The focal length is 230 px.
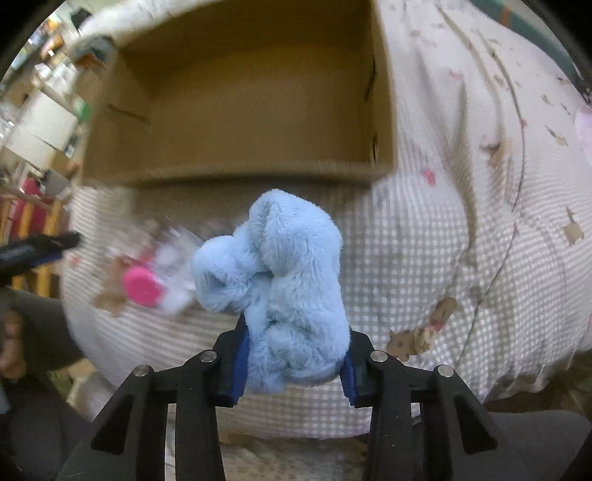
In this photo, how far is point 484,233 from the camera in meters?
0.148

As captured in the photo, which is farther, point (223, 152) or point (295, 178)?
point (223, 152)

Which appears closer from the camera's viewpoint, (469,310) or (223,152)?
(469,310)

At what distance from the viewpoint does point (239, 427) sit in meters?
0.165

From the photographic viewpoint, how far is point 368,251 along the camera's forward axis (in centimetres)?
16.9

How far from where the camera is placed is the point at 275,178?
0.190 meters

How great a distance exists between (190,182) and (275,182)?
0.292ft

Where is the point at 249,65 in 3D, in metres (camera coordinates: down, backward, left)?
(-0.222, -0.191, 0.051)

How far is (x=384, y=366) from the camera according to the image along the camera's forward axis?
0.228 feet

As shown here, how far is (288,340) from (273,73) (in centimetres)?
25.9

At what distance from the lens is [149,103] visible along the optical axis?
0.209 metres

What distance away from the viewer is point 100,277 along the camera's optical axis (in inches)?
8.61

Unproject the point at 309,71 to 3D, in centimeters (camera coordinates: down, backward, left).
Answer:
(-20.0, -18.6, -1.7)

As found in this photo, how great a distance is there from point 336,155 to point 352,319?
0.479ft

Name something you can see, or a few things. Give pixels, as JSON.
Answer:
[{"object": "open brown cardboard box", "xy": [236, 173]}]

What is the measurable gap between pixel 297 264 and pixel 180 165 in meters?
0.220

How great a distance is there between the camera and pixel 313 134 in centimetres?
19.8

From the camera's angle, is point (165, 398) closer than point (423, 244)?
Yes
